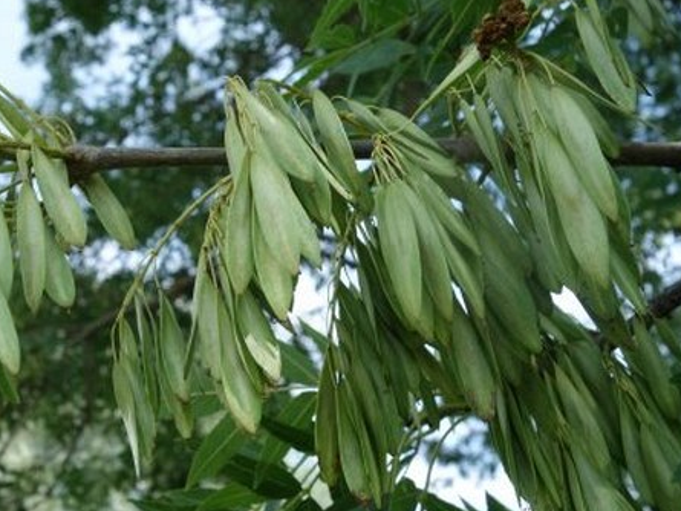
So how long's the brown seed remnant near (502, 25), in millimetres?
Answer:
about 19 mm
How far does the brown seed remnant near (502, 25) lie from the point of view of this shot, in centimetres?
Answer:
about 62.5 cm
